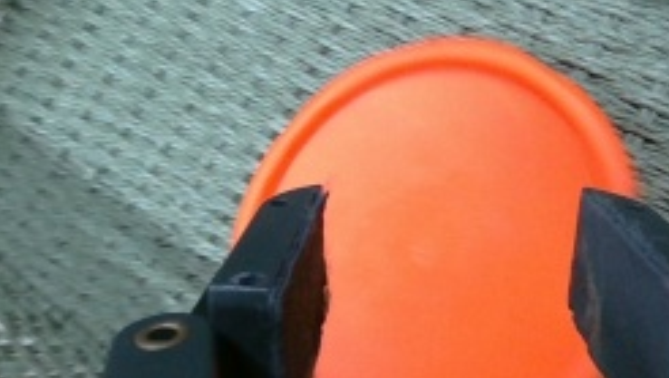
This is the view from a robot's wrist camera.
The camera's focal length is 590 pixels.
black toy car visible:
0.
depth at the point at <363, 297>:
0.202 meters.
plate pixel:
<433, 308>
